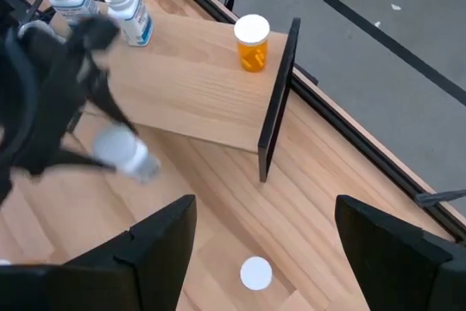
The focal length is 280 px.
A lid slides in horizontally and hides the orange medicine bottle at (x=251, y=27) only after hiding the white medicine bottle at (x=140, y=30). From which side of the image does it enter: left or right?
Left
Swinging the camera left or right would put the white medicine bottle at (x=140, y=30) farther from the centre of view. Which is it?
Right
